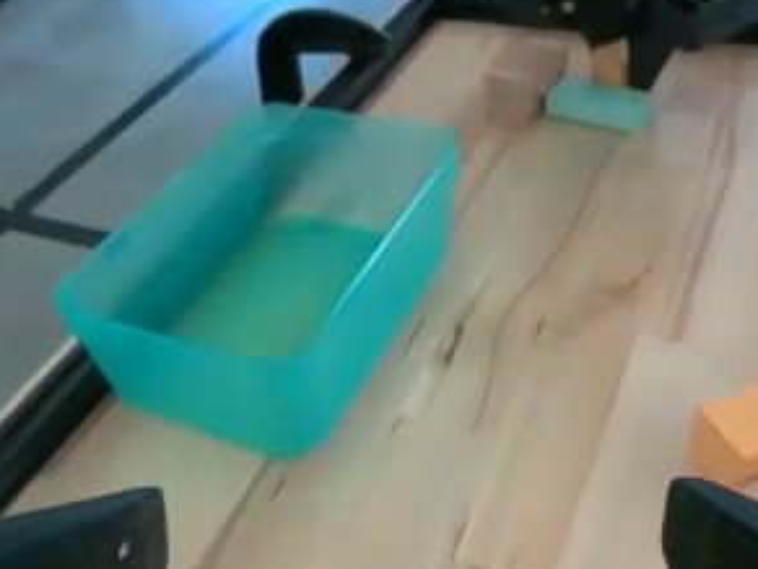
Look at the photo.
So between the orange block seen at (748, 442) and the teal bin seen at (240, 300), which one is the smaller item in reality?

The orange block

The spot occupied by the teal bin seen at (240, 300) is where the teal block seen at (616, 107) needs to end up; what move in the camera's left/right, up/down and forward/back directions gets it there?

Left 0.227 m / down 0.127 m / back 0.073 m

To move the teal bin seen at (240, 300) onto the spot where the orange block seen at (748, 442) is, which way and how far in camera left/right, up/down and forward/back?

Right 0.207 m / down 0.066 m / back 0.137 m

